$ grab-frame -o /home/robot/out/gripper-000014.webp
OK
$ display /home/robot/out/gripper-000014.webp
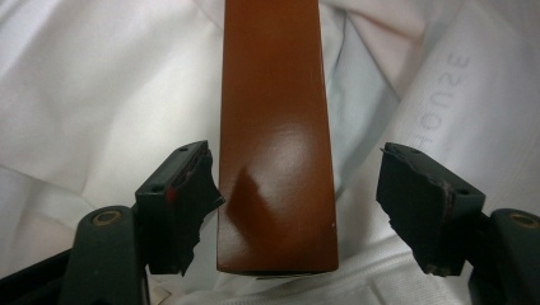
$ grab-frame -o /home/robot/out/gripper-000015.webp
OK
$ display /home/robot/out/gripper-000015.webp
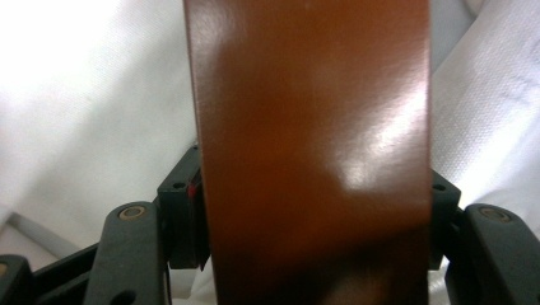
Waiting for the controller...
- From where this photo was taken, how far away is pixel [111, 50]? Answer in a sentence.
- I'd estimate 0.112 metres.
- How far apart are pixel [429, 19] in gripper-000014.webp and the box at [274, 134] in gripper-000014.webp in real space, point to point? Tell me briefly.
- Around 0.126 metres.
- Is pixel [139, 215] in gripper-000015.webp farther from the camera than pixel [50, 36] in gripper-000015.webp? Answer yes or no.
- No
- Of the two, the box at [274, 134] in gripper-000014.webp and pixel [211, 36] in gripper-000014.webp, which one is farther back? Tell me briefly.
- Probably pixel [211, 36] in gripper-000014.webp.
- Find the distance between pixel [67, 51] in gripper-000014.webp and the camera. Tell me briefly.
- Roughly 0.156 metres from the viewpoint.
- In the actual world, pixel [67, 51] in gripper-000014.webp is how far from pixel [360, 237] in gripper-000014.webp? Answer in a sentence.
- I'd say 0.191 metres.
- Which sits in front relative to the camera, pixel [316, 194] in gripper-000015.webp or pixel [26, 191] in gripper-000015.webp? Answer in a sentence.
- It looks like pixel [316, 194] in gripper-000015.webp is nearer.
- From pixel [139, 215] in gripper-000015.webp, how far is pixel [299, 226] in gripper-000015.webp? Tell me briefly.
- Straight line: 0.040 metres.
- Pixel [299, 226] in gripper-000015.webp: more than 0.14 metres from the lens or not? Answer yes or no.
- No
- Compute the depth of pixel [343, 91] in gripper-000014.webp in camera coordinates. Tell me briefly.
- About 0.188 metres from the camera.
